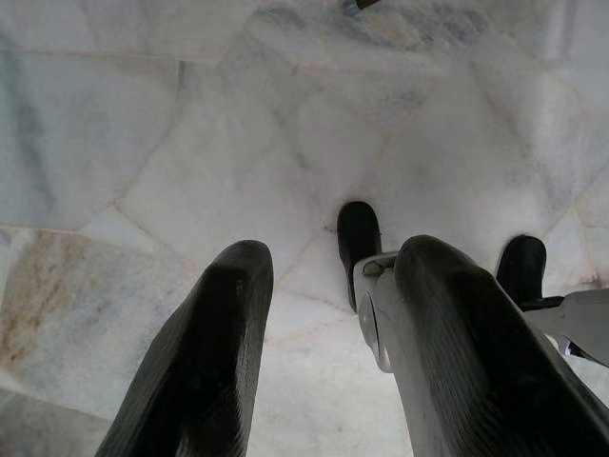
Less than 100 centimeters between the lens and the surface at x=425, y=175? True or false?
True
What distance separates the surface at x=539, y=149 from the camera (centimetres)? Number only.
66.5
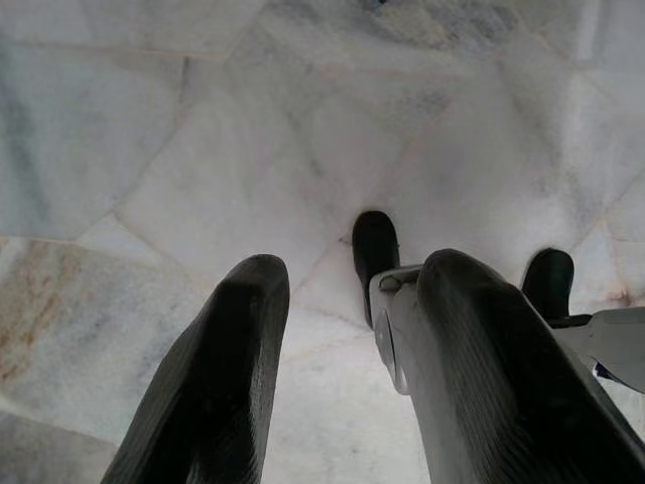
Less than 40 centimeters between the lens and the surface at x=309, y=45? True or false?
False
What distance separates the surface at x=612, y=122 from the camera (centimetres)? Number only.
65.9
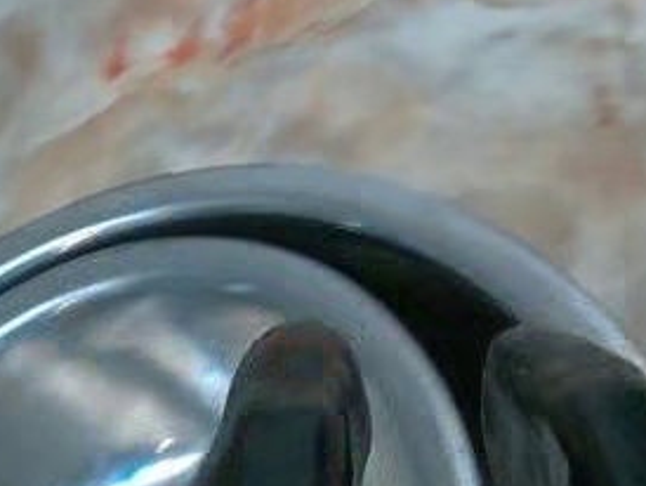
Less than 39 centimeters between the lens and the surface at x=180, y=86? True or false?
True
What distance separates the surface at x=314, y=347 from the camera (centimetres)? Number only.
9.3
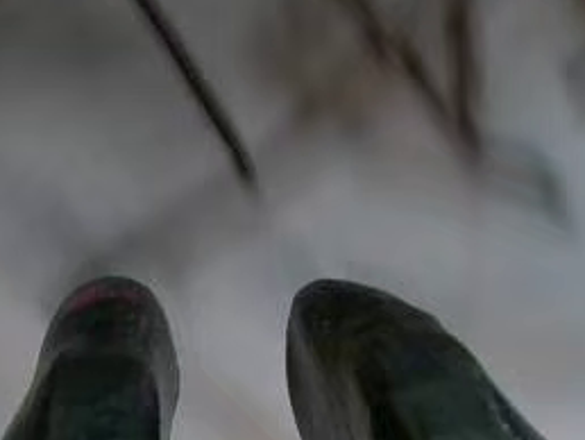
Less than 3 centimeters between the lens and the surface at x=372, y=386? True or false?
False
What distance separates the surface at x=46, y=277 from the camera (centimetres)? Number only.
85.8
